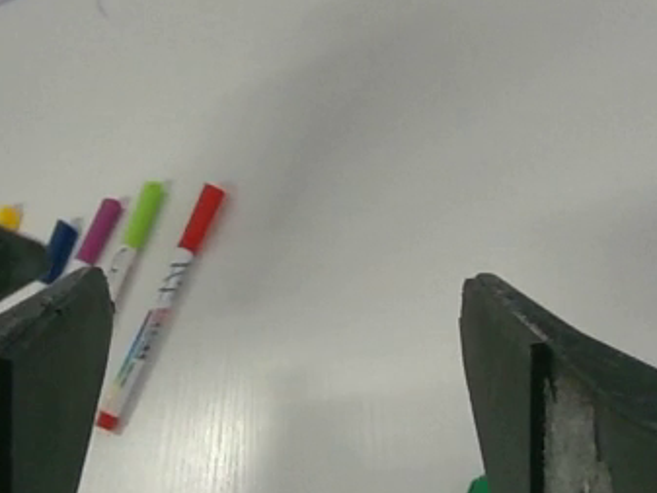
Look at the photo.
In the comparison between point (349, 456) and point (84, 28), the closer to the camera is point (349, 456).
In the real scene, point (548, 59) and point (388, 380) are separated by 18 centimetres, point to point.
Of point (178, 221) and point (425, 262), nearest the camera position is point (425, 262).
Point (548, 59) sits 37 centimetres from the camera.
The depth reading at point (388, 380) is 34 centimetres.
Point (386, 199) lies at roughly 38 centimetres from the camera.
